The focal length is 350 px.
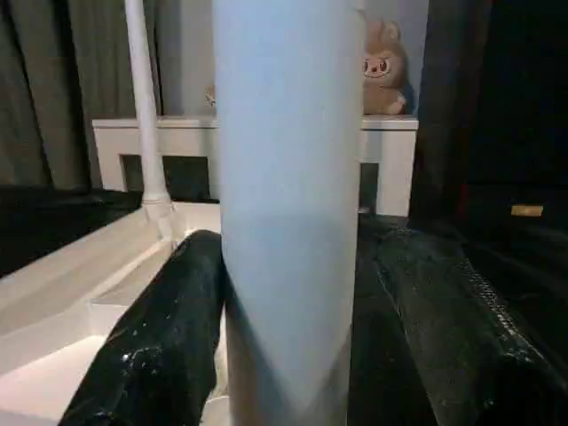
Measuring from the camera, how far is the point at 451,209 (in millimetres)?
727

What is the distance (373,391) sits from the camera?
9.94 inches

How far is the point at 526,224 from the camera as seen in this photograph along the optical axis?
2.185 ft

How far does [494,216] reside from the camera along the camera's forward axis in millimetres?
689

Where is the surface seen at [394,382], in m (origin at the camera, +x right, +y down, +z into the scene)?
(0.083, 0.126, 0.261)

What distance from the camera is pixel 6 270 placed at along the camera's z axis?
1.468ft

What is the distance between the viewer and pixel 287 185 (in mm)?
81

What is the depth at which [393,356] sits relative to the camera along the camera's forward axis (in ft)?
0.952

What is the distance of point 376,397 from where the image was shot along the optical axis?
248 millimetres

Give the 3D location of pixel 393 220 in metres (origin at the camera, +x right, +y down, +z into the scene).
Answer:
(0.210, 0.009, 0.672)
